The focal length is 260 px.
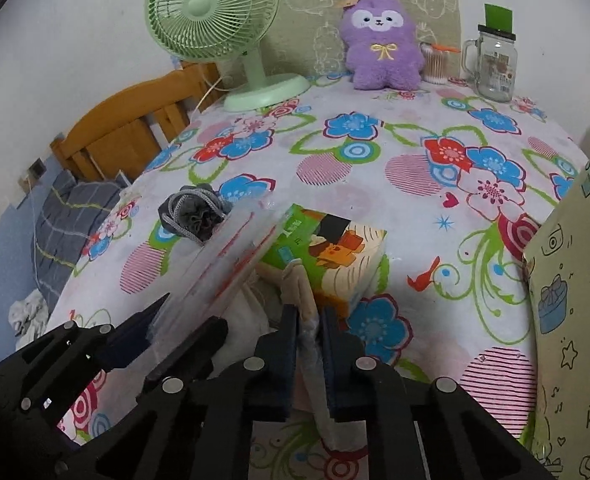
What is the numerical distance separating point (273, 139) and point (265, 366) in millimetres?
286

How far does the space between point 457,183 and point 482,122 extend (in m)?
0.17

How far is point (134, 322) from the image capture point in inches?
4.19

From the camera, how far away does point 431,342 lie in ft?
0.40

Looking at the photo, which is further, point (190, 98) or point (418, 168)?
point (190, 98)

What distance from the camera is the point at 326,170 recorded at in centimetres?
24.0

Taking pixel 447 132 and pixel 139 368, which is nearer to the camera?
pixel 139 368

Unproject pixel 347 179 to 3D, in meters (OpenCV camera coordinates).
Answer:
(0.046, -0.055, 0.225)

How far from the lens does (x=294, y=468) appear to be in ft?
0.31

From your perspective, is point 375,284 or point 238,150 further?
point 238,150

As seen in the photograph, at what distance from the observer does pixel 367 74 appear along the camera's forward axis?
353 millimetres

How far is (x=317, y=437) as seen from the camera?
103 millimetres

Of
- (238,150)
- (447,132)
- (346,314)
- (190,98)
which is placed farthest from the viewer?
(190,98)

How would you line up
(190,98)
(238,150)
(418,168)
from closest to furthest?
1. (418,168)
2. (238,150)
3. (190,98)

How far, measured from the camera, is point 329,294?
0.13 m

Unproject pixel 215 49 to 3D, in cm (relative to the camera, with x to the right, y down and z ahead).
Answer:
(-12.5, -29.2, 30.6)

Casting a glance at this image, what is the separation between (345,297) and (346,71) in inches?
21.07

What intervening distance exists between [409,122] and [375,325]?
26.0 cm

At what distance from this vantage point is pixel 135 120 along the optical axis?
0.63 metres

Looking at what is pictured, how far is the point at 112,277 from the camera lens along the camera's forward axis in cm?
21.5

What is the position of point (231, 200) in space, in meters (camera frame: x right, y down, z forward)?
(-0.061, -0.038, 0.241)

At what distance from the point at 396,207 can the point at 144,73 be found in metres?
0.75

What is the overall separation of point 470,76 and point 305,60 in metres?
0.37
